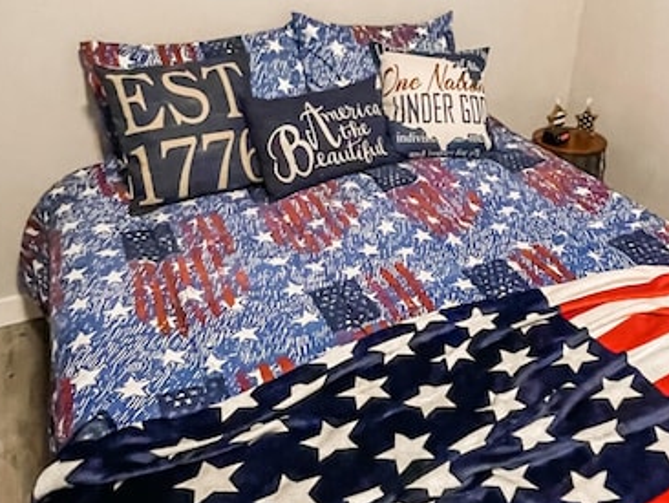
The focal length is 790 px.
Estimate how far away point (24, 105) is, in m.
2.002
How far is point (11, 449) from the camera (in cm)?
179.0
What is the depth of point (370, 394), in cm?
139.0
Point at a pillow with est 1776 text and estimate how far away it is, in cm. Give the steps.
Location: (180, 128)
Endpoints: (95, 74), (260, 176)
Size in the image = √((260 − 95)² + (176 − 74)²) = 194 px
Real size ≈ 46.6 cm
Depth = focal length × real size / size in the image = 790 × 46.6 / 194 = 189.8 cm
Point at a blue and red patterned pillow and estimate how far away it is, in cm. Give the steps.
Location: (359, 44)
Endpoints: (254, 88), (452, 30)
Size in the image = √((452 − 254)² + (88 − 30)²) = 206 px
Real size ≈ 56.7 cm
Depth = focal length × real size / size in the image = 790 × 56.7 / 206 = 217.4 cm
